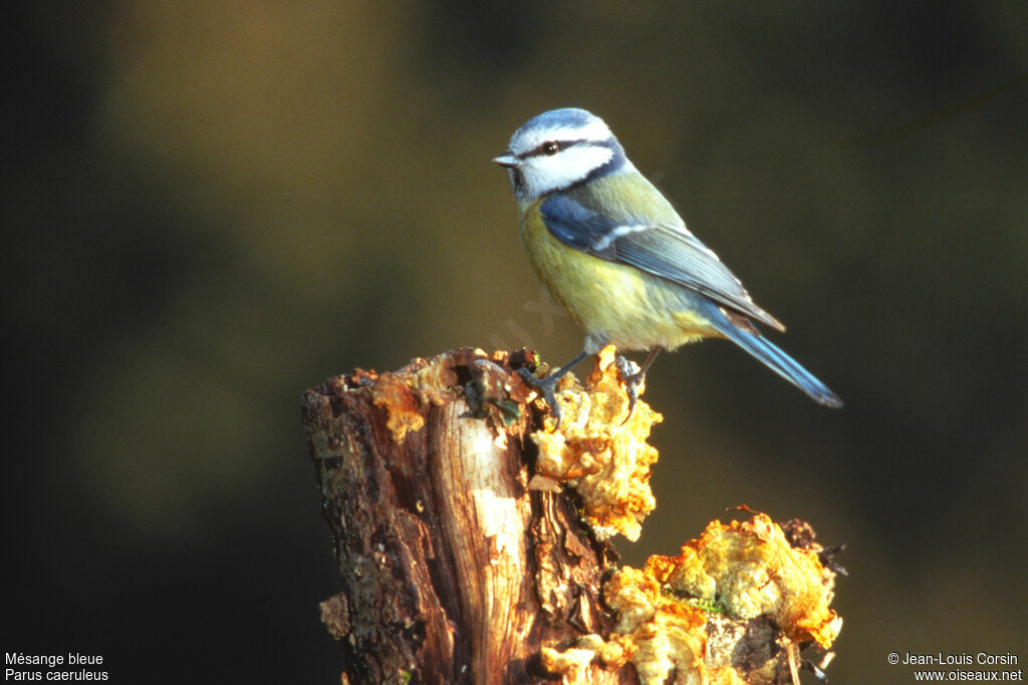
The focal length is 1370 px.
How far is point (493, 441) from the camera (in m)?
0.288
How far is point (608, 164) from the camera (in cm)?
36.3
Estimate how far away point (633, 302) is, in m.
0.337
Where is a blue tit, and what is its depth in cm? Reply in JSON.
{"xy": [626, 256], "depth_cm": 33.9}
